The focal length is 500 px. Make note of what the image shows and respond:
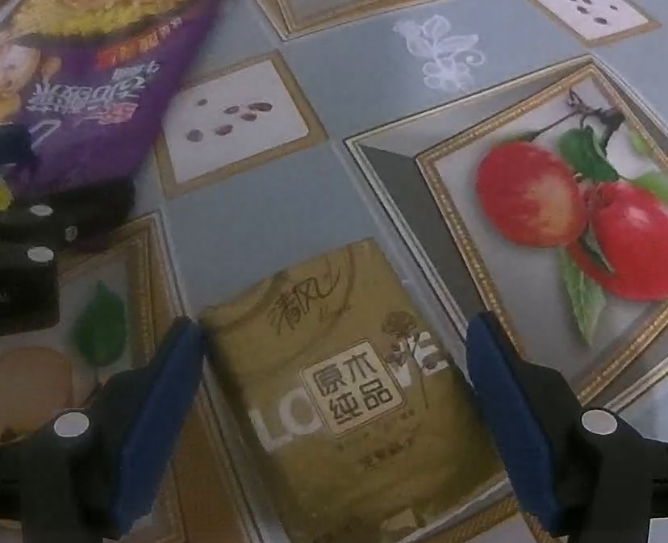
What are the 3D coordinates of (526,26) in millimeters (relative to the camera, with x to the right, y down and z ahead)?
(90, -111, 198)

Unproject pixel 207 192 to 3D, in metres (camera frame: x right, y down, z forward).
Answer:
(-0.042, -0.026, 0.162)

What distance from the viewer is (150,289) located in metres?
0.146

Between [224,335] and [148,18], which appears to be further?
[148,18]

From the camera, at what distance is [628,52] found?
0.187 metres

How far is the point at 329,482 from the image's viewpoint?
0.099m

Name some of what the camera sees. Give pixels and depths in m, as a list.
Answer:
- noodle bag (114, 52): 0.189 m
- gold tissue pack (364, 399): 0.105 m

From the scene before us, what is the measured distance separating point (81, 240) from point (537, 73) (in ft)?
0.611

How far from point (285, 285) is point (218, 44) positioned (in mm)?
139

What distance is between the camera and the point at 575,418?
0.079 m

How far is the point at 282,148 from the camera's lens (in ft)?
0.558

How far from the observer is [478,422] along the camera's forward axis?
10.5cm

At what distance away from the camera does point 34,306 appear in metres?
0.114

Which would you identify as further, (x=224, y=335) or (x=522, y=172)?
(x=522, y=172)

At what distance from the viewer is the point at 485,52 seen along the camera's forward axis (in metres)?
0.190

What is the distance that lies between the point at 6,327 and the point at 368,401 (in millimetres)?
91

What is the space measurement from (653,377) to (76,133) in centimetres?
21.3

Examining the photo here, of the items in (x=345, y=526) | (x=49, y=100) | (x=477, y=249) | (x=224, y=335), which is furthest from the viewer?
(x=49, y=100)
